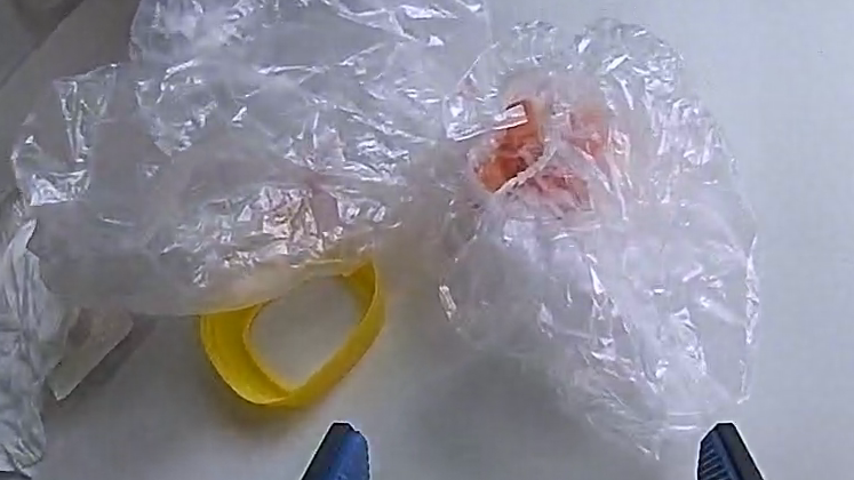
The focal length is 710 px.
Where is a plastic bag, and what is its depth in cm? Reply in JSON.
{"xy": [600, 237], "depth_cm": 17.2}
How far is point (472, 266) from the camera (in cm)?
18.9
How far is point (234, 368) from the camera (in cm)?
25.0
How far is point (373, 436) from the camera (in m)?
0.235
